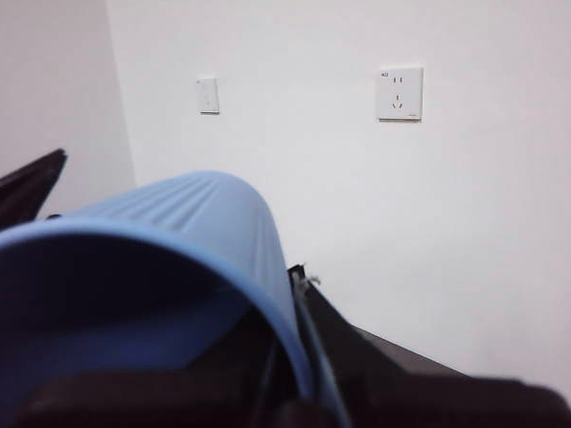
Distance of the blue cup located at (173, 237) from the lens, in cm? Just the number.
8.8

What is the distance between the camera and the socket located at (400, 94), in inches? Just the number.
29.8

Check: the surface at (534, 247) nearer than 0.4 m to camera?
no

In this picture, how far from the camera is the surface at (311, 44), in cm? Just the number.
84.2

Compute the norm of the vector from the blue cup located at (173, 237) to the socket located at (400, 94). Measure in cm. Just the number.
74.0

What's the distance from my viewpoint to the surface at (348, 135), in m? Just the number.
0.850

